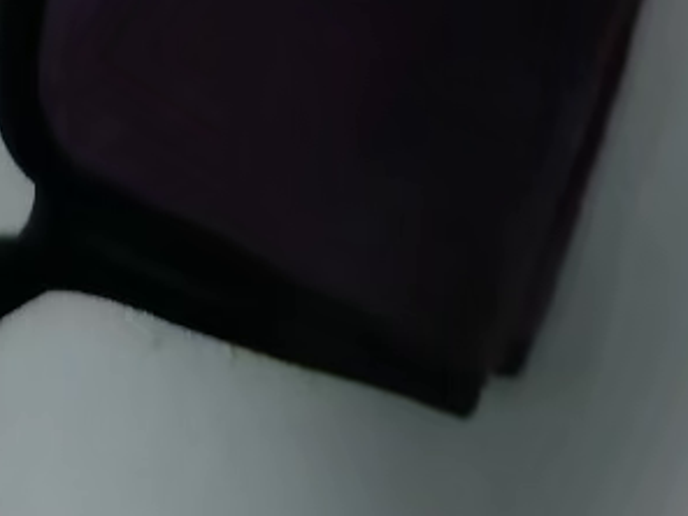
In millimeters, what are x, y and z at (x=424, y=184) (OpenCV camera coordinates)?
(16, -14, 283)

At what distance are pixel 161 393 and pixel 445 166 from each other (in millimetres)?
76

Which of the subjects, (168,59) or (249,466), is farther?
(249,466)

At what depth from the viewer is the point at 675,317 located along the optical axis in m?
0.308

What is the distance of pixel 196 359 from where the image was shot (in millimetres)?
296

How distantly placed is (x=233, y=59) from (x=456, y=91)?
0.044m

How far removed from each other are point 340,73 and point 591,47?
4.9cm

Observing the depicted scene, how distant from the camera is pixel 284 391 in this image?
0.982 feet

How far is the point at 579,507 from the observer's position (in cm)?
31.0

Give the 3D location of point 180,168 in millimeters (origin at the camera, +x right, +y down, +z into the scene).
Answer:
(-32, -18, 278)

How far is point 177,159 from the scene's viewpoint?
27.7 cm

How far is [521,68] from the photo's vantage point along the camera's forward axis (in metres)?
0.284

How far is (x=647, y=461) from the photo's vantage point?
311 mm

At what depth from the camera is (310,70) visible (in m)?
0.280

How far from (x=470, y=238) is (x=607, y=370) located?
48mm

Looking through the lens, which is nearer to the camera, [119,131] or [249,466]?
[119,131]

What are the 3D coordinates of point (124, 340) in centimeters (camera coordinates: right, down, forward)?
(-4.6, 1.7, 29.4)

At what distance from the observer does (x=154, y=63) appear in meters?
0.275

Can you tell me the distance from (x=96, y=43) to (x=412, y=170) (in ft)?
0.219

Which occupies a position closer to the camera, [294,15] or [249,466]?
[294,15]

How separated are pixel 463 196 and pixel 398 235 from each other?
0.049ft
